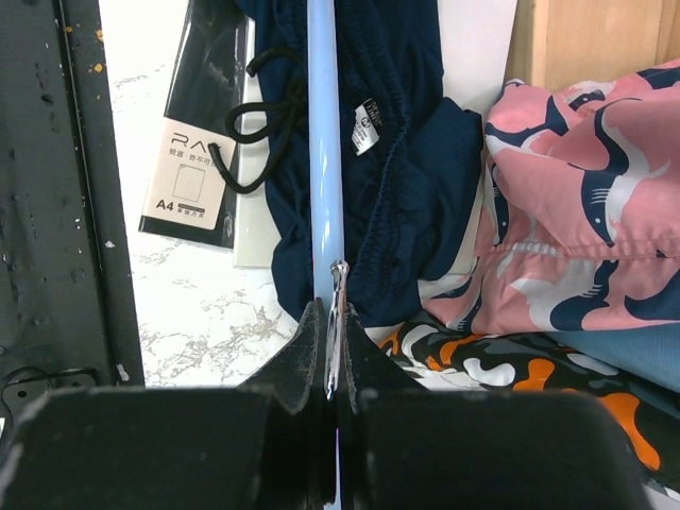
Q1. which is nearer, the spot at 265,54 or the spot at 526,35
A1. the spot at 265,54

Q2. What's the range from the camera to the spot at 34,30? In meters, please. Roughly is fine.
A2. 0.30 m

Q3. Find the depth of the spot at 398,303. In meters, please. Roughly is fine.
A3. 0.36 m

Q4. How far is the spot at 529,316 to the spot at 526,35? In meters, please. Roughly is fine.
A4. 0.27 m

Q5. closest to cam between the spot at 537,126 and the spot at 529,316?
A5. the spot at 529,316

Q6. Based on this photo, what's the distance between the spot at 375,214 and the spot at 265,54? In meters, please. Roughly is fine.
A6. 0.15 m

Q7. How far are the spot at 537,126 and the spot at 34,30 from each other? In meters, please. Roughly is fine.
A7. 0.40 m

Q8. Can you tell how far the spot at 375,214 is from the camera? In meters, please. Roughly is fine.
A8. 0.30 m

